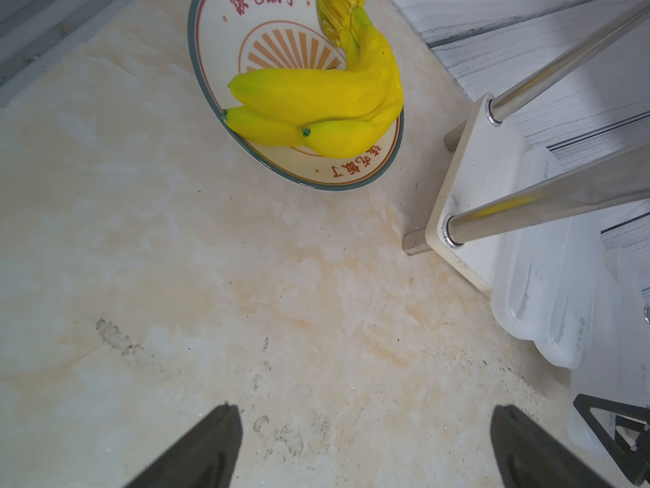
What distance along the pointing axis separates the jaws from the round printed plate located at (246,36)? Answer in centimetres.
22.8 centimetres.

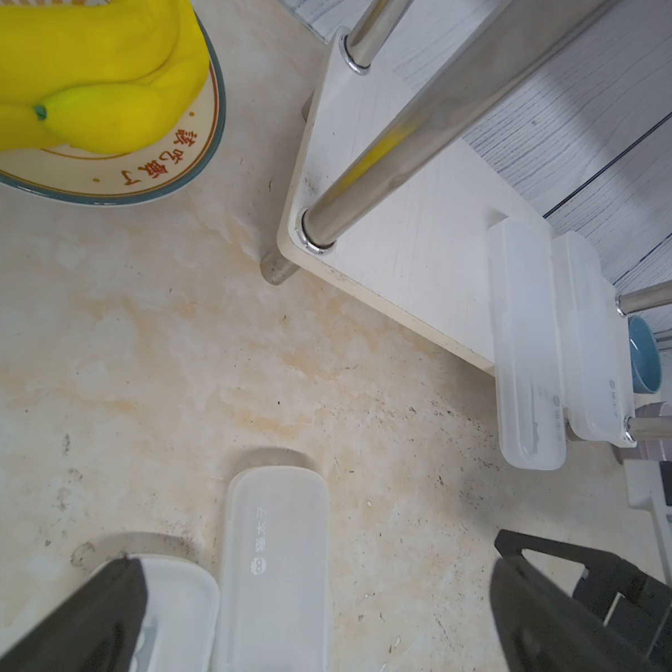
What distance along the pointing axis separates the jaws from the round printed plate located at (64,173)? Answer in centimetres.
17.7 centimetres.

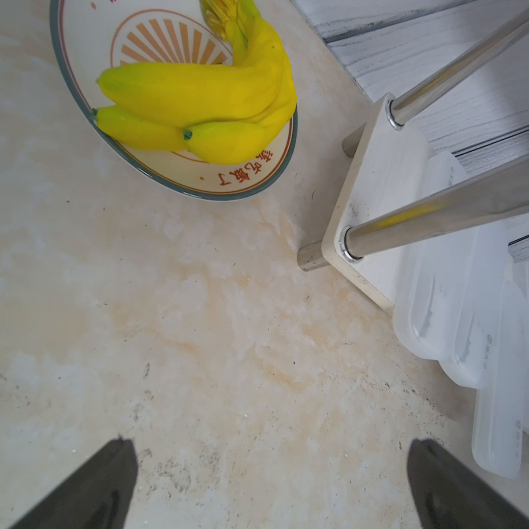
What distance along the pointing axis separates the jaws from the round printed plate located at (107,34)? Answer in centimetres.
21.1 centimetres.

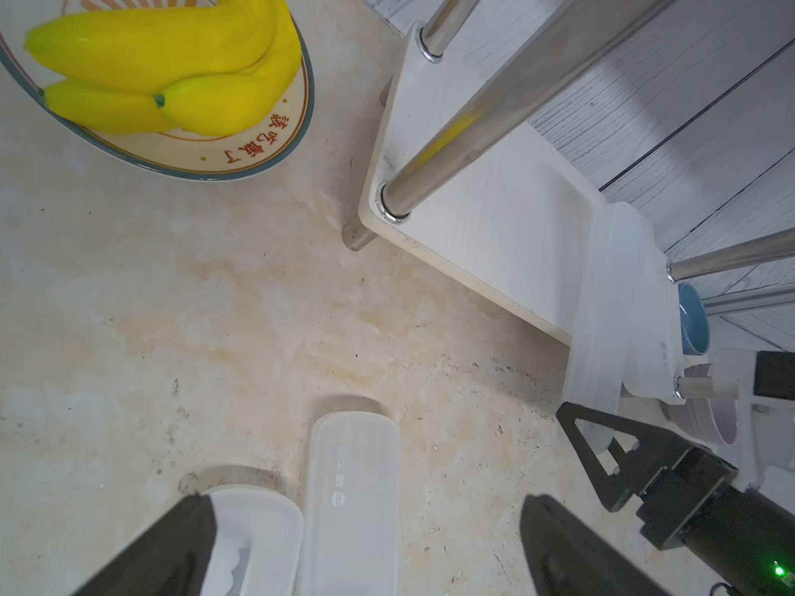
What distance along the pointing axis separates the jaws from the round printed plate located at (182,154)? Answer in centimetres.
18.5 centimetres.

